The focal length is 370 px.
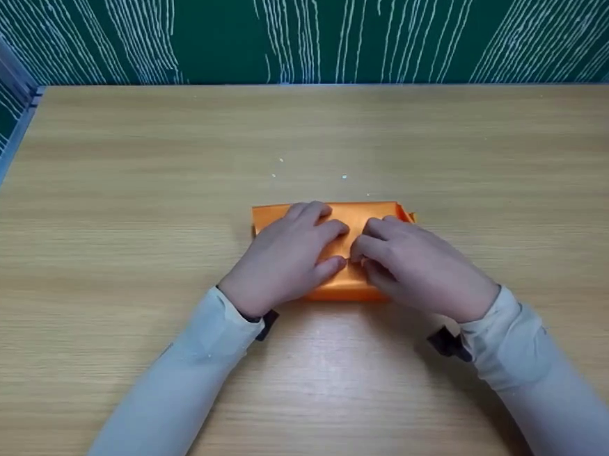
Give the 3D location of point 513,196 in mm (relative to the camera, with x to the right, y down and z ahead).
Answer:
(316, -47, 574)

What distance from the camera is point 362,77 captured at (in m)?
0.73

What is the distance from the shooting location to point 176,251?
1.741ft

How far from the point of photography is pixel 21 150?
2.025 ft

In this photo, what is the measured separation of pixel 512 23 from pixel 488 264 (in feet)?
1.34

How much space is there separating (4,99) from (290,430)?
79.2cm

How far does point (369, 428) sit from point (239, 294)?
0.755 feet

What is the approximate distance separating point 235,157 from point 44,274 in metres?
0.33

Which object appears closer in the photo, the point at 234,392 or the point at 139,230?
the point at 234,392

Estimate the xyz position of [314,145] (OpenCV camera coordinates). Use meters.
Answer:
(0.016, -0.139, 0.621)

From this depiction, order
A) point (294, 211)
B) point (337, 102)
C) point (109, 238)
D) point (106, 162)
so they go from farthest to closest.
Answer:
point (337, 102), point (106, 162), point (109, 238), point (294, 211)

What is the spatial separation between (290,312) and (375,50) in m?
0.53

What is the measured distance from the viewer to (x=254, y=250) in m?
0.38

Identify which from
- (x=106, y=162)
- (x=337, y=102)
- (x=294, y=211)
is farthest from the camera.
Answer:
(x=337, y=102)

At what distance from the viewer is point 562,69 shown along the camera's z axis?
27.95 inches

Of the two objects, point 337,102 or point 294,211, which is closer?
point 294,211

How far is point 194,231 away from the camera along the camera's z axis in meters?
0.55

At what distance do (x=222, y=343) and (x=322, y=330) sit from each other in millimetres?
180

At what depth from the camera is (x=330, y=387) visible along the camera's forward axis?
0.45 metres

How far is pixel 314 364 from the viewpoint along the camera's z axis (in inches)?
18.26

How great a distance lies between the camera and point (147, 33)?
628 millimetres

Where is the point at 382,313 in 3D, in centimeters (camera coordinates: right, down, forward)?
(10.3, 11.5, 49.7)

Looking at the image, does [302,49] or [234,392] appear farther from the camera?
[302,49]
